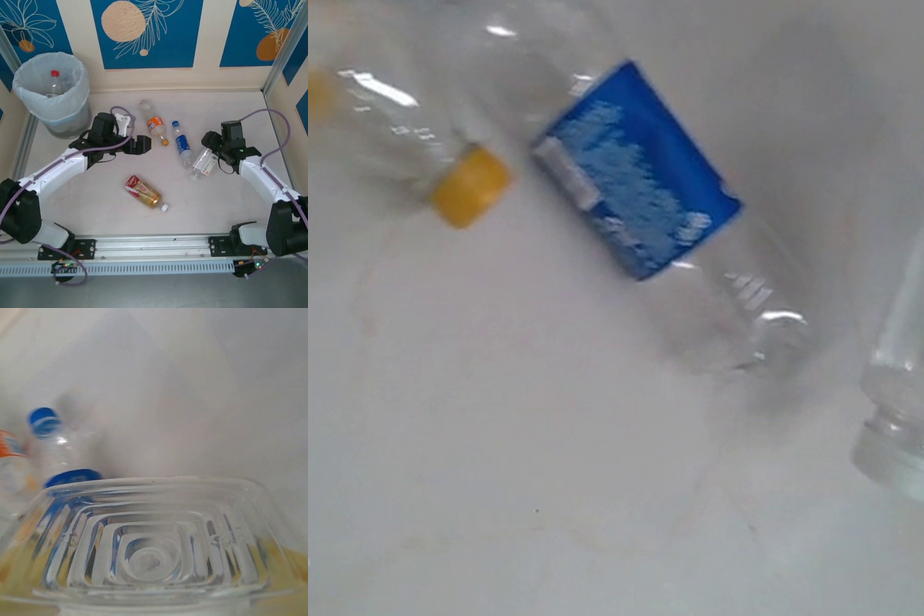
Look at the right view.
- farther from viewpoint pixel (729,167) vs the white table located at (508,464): pixel (729,167)
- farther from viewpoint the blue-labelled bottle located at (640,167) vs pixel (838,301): pixel (838,301)
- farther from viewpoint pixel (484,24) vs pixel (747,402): pixel (747,402)
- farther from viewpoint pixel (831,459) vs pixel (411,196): pixel (831,459)
